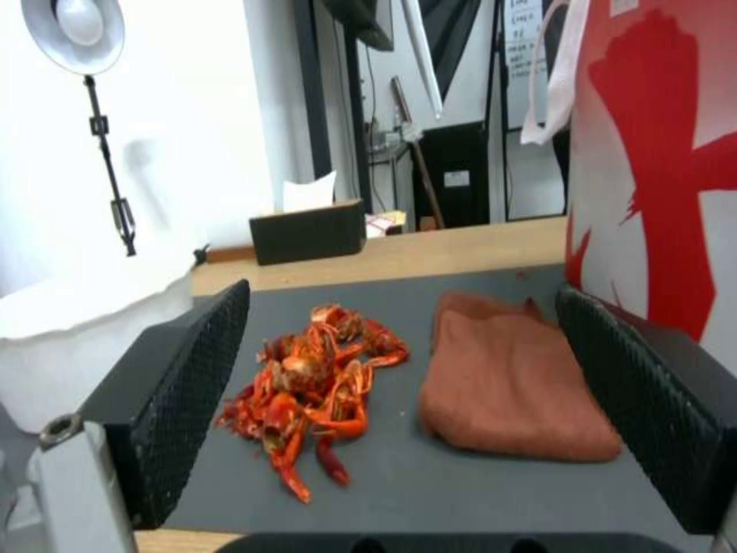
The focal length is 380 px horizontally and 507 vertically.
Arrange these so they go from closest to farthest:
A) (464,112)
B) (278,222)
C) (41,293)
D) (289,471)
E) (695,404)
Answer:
(695,404) → (289,471) → (41,293) → (278,222) → (464,112)

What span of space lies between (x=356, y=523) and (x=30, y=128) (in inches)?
46.04

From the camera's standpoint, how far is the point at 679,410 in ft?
0.25

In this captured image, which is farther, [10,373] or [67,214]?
[67,214]

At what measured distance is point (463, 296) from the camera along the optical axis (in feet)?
1.53

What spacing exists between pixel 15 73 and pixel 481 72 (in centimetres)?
252.9

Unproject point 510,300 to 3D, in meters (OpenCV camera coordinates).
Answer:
(0.184, 0.019, 0.491)

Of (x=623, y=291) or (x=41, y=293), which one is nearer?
(x=623, y=291)

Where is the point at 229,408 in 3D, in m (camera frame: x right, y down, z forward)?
(-0.138, 0.095, 0.368)

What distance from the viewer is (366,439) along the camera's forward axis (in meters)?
0.31

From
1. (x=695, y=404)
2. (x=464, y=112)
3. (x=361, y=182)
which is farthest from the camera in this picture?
(x=464, y=112)

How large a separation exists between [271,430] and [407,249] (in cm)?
49.5

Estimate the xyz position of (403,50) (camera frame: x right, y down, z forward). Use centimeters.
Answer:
(24.8, -126.6, 272.5)

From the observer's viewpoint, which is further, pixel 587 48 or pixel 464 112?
pixel 464 112

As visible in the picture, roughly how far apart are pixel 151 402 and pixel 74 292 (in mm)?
577

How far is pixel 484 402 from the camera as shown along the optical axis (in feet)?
0.98

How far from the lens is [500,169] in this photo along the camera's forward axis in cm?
258.7

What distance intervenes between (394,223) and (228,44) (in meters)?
0.71

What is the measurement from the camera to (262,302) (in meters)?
0.62

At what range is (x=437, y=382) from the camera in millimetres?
315

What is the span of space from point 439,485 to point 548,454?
79 mm

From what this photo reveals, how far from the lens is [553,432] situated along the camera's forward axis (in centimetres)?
26.6

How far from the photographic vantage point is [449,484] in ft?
0.86
